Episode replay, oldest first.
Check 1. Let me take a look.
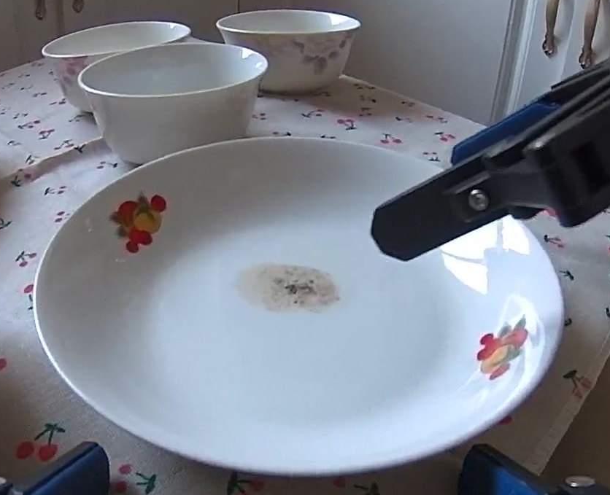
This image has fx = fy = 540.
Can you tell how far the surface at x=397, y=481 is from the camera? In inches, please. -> I'd say 5.6 inches.
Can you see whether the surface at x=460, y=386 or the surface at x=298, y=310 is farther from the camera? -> The surface at x=298, y=310, it's more distant.
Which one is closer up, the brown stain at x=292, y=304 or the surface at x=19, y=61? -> That's the brown stain at x=292, y=304.
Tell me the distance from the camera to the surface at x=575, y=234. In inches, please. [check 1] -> 10.4 inches, roughly.
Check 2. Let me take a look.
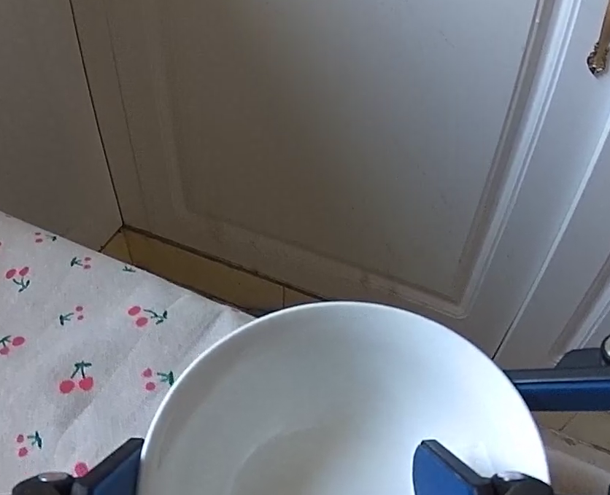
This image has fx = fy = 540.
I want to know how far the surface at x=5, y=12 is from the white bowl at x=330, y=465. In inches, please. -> Roughly 24.4 inches in a straight line.
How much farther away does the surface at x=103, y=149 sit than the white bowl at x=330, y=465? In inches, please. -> Roughly 25.5 inches farther from the camera.
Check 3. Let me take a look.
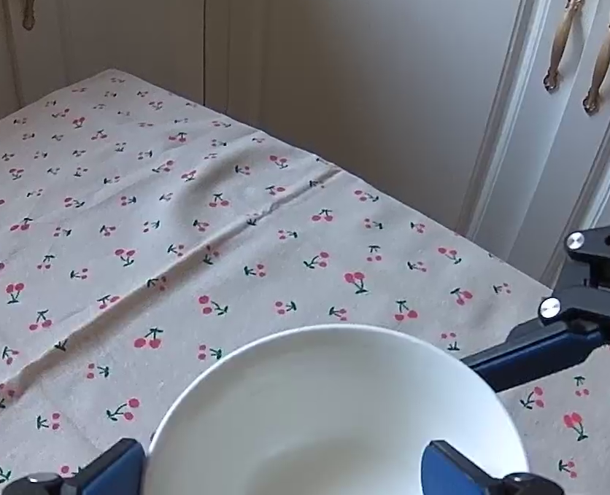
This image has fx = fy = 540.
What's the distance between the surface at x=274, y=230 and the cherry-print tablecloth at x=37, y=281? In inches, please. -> Looks like 6.2 inches.
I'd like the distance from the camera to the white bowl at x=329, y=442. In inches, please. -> Depth: 7.0 inches.
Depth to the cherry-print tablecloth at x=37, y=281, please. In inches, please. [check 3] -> It's about 12.2 inches away.
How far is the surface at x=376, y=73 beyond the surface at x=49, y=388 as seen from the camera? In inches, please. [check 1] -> Around 28.2 inches, I think.
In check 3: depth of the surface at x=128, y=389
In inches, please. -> 10.1 inches, roughly.
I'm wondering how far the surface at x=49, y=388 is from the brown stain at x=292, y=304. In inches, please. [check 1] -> My estimate is 3.6 inches.
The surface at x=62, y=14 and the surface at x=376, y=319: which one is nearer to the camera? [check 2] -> The surface at x=376, y=319, I think.
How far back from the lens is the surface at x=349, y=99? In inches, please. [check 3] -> It's 33.2 inches away.
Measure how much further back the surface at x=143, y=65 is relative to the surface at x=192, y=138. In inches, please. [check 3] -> Depth difference is 17.1 inches.
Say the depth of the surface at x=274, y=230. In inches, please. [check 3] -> Estimated at 14.1 inches.
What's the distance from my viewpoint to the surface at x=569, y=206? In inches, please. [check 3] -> It's 26.6 inches away.
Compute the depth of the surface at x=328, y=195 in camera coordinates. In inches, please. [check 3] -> About 15.5 inches.
